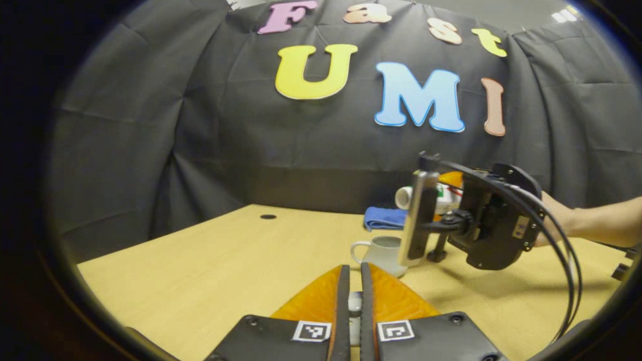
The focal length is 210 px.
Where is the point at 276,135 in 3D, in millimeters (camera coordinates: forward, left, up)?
(764, 178, 198)

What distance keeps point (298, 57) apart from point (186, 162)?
28.84 inches

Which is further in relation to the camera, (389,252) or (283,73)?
(283,73)

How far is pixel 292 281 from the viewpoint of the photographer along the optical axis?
0.990ft

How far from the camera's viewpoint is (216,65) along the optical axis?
76.5cm

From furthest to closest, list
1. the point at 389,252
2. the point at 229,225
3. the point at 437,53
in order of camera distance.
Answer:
the point at 437,53 → the point at 229,225 → the point at 389,252

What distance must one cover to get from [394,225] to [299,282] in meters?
0.398

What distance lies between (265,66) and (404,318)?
3.235 ft

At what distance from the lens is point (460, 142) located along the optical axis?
66.4 cm

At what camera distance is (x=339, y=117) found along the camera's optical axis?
731 millimetres

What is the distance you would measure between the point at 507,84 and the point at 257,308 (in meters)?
1.338

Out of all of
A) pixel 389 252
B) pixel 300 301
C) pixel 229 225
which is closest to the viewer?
pixel 300 301

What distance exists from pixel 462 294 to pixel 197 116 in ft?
3.673

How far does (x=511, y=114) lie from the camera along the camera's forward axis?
606mm

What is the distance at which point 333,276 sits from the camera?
0.116 m

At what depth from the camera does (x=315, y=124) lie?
744 millimetres

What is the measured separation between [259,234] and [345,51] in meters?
0.857

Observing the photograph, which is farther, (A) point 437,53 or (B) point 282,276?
(A) point 437,53

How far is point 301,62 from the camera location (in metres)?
0.737

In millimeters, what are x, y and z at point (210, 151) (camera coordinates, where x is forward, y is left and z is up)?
(794, 489, 138)

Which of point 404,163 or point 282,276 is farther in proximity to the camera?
point 404,163

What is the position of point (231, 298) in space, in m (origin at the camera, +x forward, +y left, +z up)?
(0.231, 0.140, -0.194)

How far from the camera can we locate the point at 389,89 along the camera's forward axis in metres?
0.694
